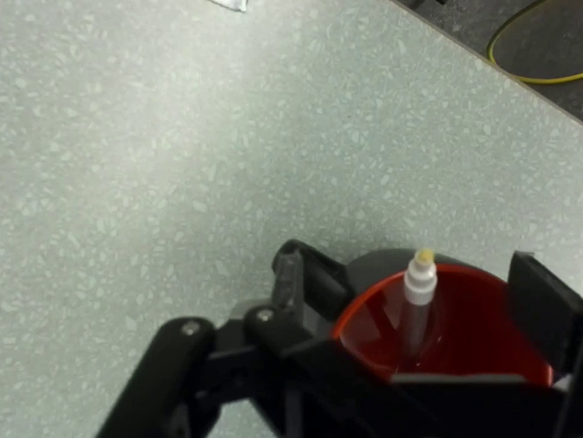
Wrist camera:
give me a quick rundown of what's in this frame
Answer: A black gripper is at the bottom of the frame, around a red cup with a white, yellow-tipped marker standing in it. The rest is mostly a speckled light table, with a bit of something white at the top edge. Past the table edge at the top right, there's dark floor with a yellow cable on it.
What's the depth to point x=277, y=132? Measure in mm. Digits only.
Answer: 238
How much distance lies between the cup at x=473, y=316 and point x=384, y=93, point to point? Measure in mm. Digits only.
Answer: 123
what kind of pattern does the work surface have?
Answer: It has a speckled, terrazzo-like pattern of pale flecks on a light grey-green background.
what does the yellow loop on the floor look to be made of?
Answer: It looks like a plastic-jacketed cable or cord.
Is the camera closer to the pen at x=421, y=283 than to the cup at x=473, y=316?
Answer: yep
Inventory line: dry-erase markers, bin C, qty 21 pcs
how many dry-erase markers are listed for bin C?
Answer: 21 pcs
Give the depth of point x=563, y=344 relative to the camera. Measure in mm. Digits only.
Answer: 124
